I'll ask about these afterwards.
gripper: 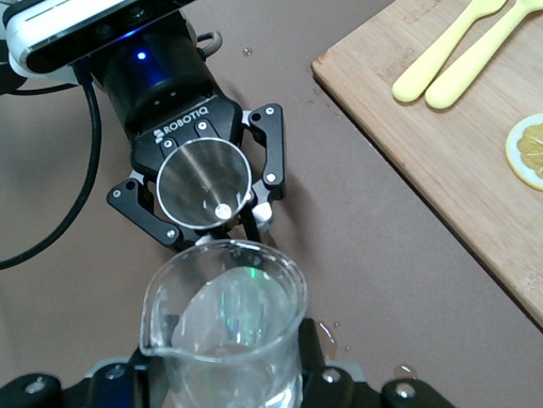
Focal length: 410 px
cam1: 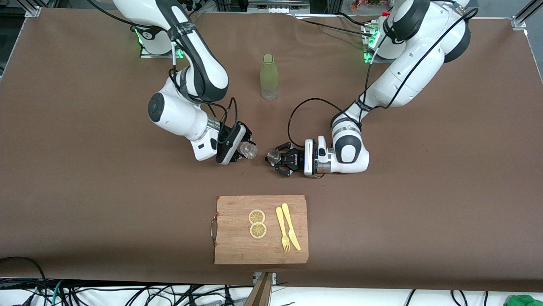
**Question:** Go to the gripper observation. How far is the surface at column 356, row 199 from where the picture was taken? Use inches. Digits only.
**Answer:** 12.8

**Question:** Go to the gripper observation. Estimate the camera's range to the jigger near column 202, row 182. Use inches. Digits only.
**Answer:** 8.4

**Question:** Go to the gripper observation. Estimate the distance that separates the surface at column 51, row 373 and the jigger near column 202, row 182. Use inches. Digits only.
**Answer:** 10.2

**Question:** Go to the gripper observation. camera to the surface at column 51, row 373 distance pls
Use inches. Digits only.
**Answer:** 13.8

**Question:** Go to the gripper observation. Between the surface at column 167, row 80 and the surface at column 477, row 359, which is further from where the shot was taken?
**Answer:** surface at column 477, row 359

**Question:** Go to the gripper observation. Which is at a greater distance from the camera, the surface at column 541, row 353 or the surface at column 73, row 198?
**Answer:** surface at column 73, row 198

